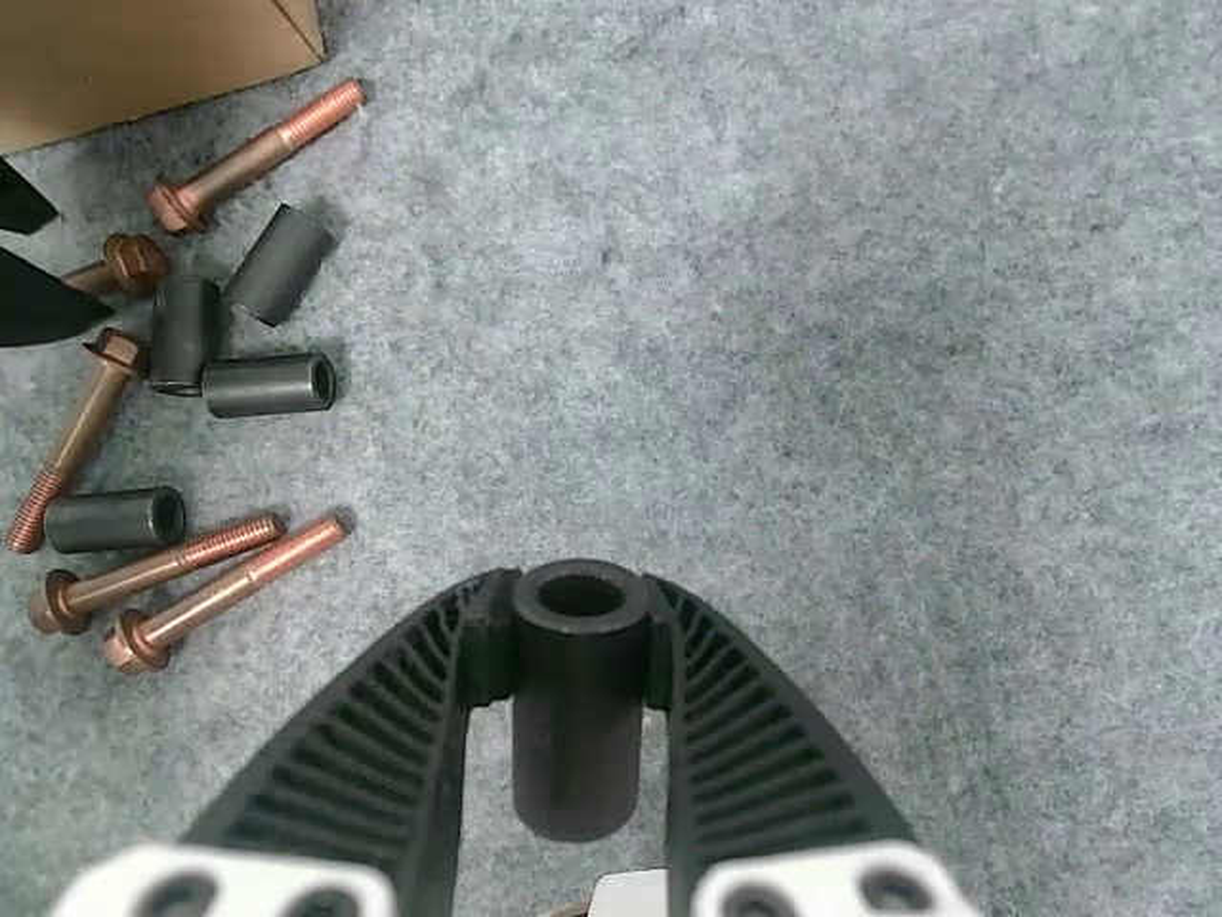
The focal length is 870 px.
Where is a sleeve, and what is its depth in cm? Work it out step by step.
Position in the image: (575, 726)
Endpoints: (589, 560), (589, 841)
Apparent span = 841 - 560 = 281 px
True span ≈ 4.2 cm
Depth = focal length × true span / apparent span = 870 × 4.2 / 281 = 13.0 cm
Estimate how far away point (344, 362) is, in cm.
26.8
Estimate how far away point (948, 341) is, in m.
0.25
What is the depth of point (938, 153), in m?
0.26
